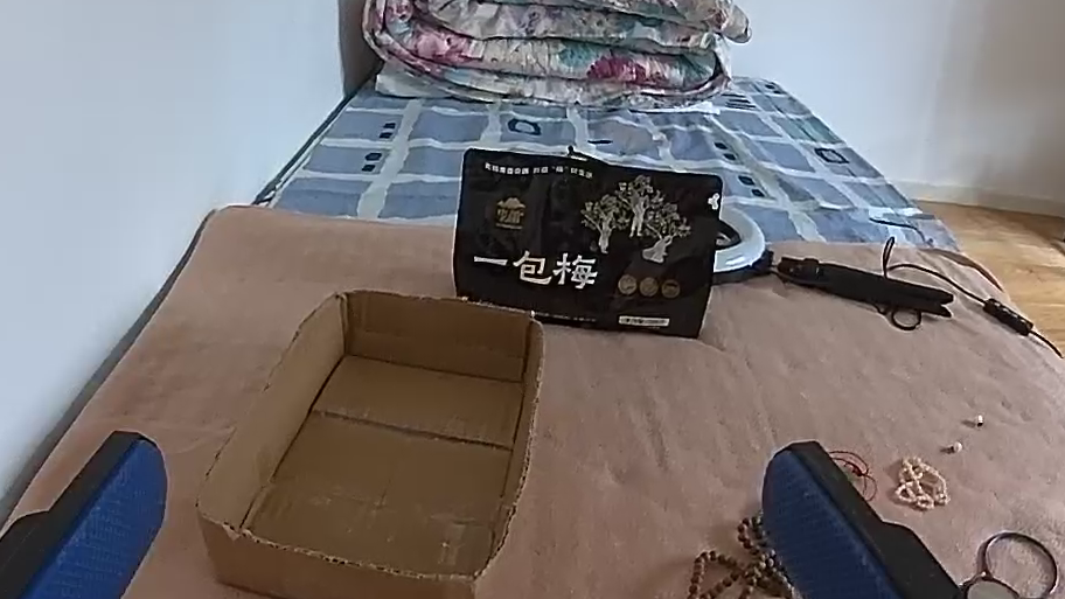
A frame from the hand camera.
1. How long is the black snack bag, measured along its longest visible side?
Measured along its longest side, the black snack bag is about 23.1 centimetres.
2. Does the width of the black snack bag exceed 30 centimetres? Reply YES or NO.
NO
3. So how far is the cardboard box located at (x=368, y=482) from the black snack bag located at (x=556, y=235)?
A string stretched from the cardboard box located at (x=368, y=482) to the black snack bag located at (x=556, y=235) would measure 28.2 centimetres.
